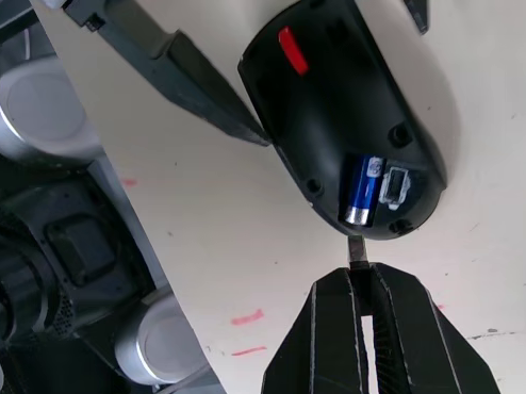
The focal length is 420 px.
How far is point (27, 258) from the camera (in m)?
0.330
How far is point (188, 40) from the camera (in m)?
0.147
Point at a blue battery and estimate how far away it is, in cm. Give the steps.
Location: (368, 165)
Edge pixels: (356, 225), (371, 155)
Span in pixels = sqrt((371 - 356)^2 + (225 - 155)^2) = 72 px
True span: about 3.0 cm
Distance from the camera = focal length * true span / span in pixels = 420 * 3.0 / 72 = 17.5 cm
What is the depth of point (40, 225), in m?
0.347
